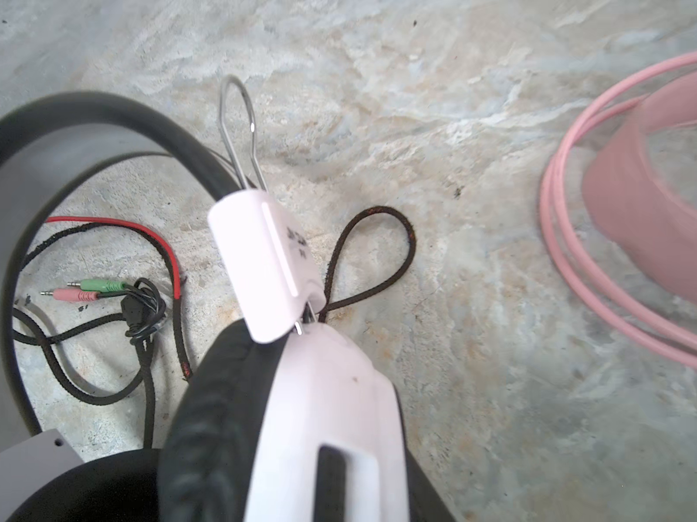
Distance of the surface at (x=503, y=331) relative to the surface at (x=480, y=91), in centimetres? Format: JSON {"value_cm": 17.8}
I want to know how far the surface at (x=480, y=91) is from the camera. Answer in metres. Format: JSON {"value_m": 0.253}
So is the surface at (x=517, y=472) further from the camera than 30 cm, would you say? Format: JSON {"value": false}
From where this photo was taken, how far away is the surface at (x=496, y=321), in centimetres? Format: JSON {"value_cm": 18.6}
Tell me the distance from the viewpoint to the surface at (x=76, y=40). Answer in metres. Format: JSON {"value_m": 0.293}
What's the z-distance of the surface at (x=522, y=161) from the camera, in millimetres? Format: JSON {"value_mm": 228}
